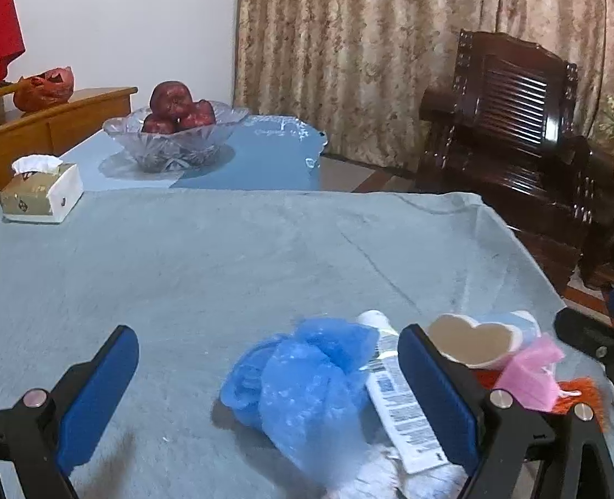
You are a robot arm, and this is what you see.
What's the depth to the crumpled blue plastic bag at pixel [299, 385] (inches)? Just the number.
6.6
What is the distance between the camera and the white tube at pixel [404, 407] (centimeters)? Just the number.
19.1
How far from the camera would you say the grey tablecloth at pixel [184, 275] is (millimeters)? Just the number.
309
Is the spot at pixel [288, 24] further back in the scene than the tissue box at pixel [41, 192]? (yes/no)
Yes
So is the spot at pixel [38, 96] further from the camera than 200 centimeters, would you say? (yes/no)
No
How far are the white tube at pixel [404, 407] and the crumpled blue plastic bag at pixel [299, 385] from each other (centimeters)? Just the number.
7.5
